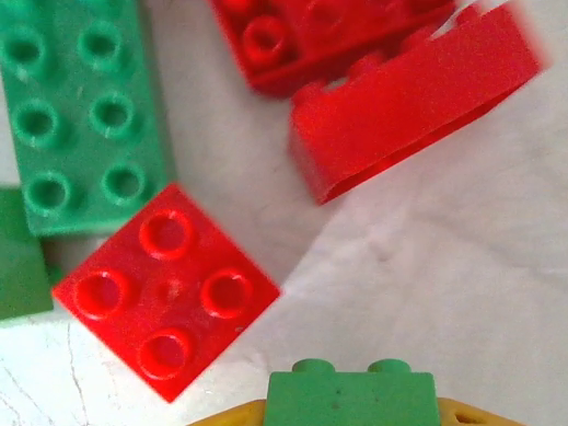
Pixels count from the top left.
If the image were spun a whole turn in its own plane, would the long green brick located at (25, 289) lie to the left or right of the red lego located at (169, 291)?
left

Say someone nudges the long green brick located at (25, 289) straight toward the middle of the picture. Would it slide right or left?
right

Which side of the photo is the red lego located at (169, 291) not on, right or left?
right

